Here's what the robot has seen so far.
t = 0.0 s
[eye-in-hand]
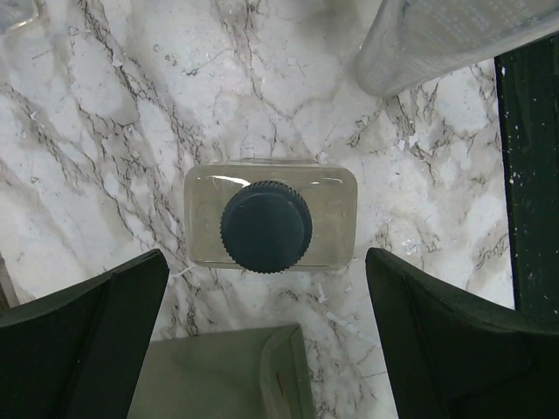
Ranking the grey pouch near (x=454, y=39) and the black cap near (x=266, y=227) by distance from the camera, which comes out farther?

grey pouch

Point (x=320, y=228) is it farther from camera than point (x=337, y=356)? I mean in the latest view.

No.

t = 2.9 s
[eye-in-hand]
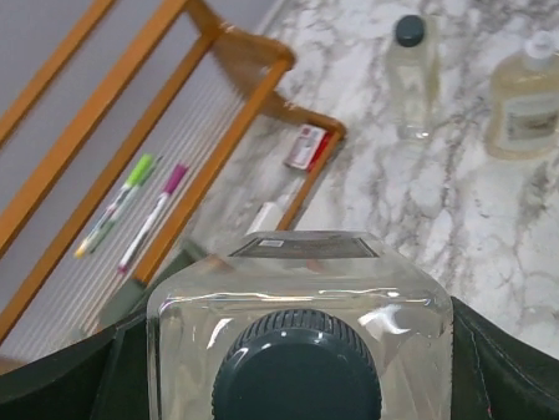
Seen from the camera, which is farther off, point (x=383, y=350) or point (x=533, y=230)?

point (x=533, y=230)

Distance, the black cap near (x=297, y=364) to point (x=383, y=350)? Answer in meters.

0.025

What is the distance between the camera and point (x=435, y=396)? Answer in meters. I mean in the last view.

0.110

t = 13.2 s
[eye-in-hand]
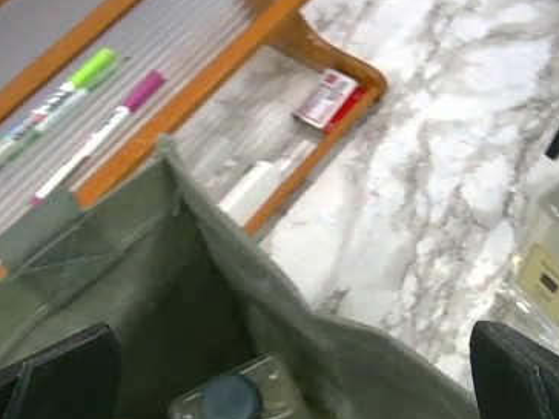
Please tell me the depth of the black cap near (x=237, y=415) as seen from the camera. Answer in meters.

0.325

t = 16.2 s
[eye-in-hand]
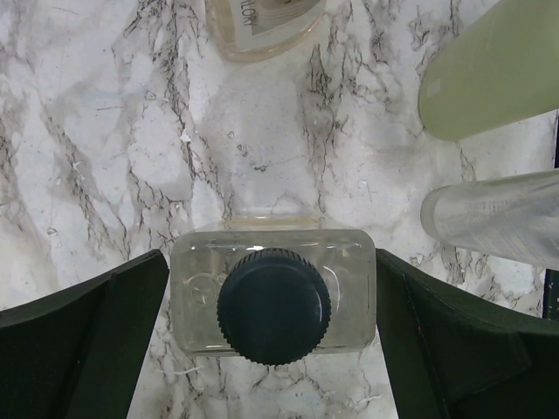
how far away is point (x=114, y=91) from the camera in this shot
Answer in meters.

0.273

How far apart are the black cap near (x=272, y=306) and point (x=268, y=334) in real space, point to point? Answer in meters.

0.009

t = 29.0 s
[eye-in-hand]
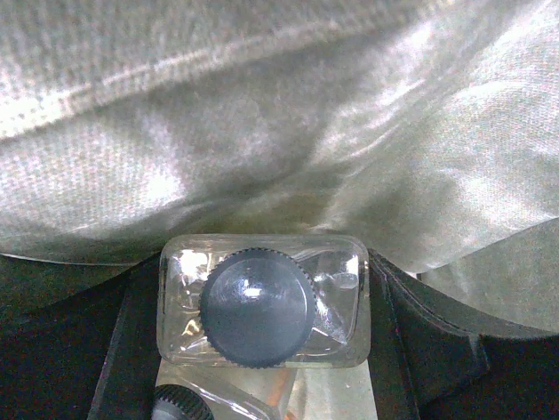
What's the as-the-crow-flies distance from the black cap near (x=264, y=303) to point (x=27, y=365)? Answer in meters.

0.052

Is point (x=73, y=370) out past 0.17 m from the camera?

No.

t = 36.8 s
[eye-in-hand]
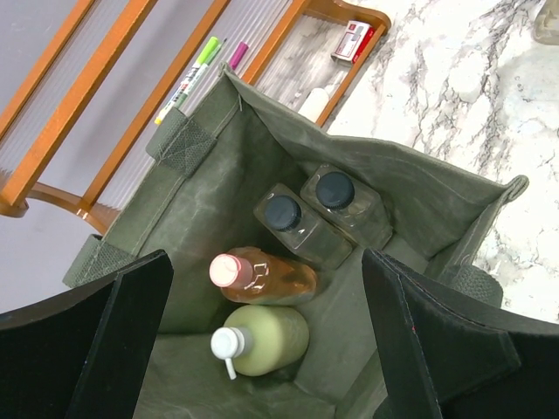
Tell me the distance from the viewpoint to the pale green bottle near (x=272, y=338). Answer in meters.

0.370

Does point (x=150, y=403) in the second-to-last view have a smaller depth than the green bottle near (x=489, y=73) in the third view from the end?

Yes.

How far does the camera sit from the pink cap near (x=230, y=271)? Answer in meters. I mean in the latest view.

0.311

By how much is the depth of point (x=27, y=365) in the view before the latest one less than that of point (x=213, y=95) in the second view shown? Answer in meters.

0.572

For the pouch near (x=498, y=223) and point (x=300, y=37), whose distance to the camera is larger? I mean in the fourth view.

point (x=300, y=37)

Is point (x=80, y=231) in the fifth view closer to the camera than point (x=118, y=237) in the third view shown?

Yes.

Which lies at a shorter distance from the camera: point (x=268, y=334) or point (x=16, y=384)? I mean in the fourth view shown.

point (x=16, y=384)

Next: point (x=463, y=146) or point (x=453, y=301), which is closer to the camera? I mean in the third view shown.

point (x=453, y=301)

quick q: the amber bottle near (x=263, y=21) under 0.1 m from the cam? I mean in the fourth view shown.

No.

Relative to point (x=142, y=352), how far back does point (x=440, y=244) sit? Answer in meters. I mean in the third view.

0.219

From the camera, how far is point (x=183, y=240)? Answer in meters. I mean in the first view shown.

0.318

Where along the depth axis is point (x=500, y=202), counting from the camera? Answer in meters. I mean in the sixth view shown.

0.163

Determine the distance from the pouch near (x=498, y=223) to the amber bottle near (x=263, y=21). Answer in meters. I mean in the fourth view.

0.184

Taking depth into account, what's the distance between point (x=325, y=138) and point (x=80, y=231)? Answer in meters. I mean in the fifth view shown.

0.073

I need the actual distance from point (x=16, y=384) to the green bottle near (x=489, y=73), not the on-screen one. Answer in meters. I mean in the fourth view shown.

0.237

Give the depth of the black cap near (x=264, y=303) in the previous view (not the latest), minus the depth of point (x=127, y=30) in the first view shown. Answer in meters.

-0.191

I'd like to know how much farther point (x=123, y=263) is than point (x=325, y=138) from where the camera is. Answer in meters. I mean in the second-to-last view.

0.027

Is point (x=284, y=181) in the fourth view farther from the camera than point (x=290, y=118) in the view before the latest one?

Yes.

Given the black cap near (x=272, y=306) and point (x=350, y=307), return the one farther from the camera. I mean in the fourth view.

point (x=350, y=307)

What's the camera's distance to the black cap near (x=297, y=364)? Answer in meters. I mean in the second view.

0.095

